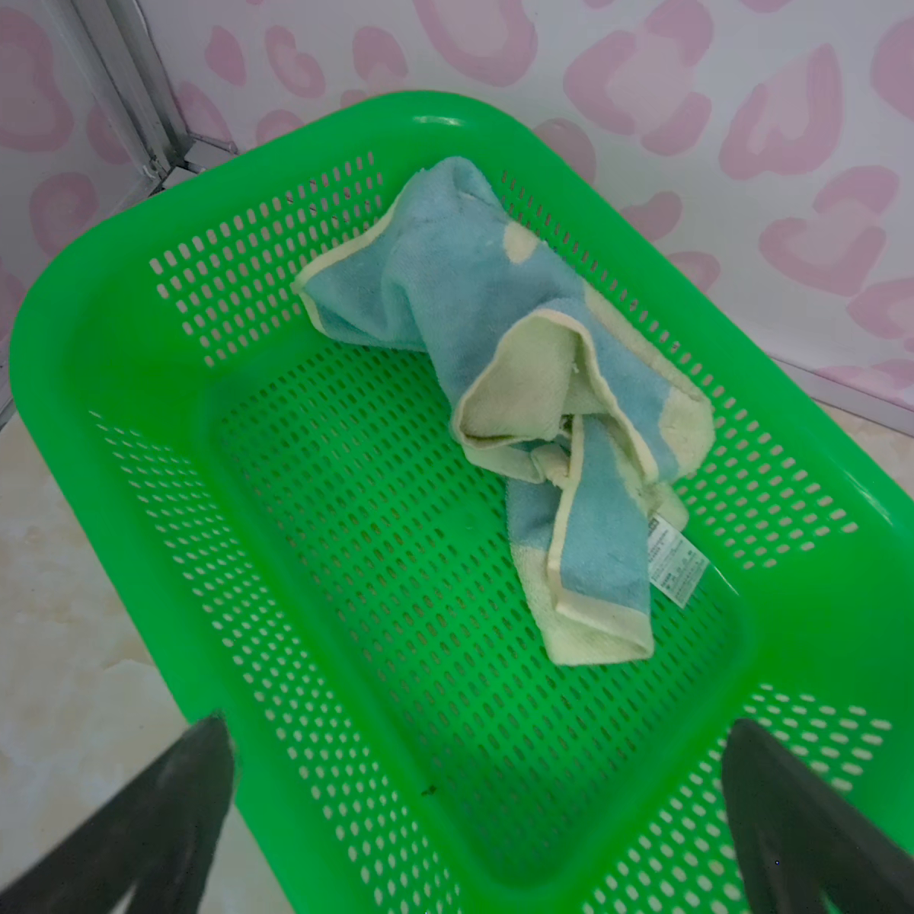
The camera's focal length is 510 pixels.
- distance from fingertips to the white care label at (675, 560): 21.8 centimetres
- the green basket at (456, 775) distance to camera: 24.7 centimetres
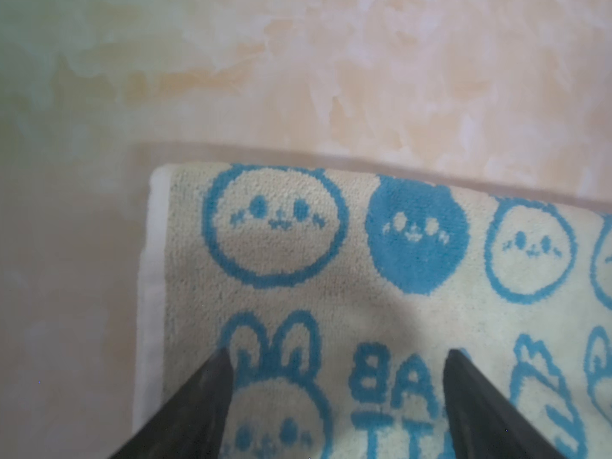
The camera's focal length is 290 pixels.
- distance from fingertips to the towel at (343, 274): 2.9 centimetres
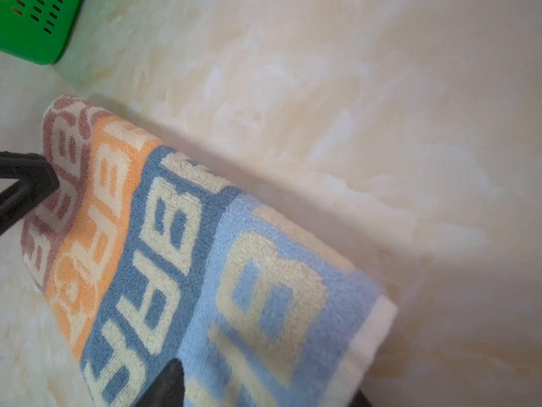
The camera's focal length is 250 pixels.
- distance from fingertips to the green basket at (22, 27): 33.6 centimetres
